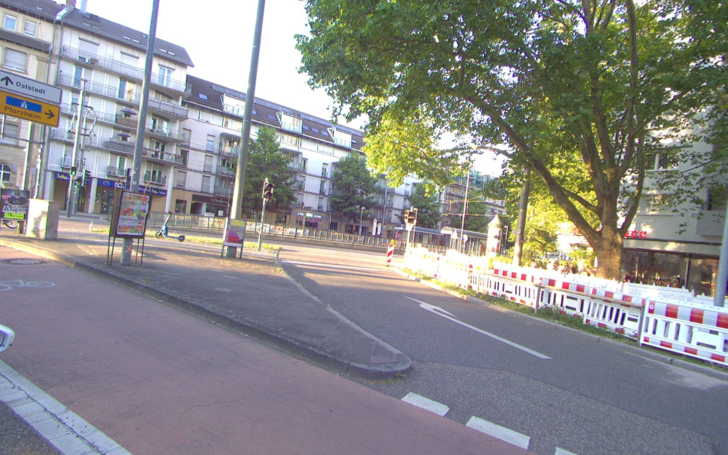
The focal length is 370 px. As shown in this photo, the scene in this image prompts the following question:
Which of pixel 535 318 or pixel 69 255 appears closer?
pixel 69 255

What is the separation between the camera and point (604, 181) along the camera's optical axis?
54.5 ft

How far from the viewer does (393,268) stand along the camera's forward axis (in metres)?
19.7

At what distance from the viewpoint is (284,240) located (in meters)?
31.9

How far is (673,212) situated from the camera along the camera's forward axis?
20.2 meters

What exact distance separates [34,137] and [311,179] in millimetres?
33864

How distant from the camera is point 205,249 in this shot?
14.2m

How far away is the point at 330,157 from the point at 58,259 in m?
56.6

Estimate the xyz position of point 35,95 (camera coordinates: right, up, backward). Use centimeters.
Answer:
(-973, 403, -1101)

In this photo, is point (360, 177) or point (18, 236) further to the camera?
point (360, 177)

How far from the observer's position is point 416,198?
6786cm

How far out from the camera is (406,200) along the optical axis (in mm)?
73759

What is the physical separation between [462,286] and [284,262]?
6839 millimetres

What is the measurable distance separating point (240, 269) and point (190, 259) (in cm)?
159

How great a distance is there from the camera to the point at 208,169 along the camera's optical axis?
5227cm

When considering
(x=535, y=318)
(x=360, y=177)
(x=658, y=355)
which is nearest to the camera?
(x=658, y=355)

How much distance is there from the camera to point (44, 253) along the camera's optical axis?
836 cm

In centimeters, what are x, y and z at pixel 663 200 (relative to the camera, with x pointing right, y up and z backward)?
(1625, 199, -2039)

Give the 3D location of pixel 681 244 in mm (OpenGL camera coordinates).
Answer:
(18097, -371, -21423)

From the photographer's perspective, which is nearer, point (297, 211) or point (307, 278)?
point (307, 278)

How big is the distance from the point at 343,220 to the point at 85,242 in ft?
179

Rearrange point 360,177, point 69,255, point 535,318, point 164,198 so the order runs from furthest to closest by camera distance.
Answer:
1. point 360,177
2. point 164,198
3. point 535,318
4. point 69,255

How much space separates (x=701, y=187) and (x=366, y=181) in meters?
42.6
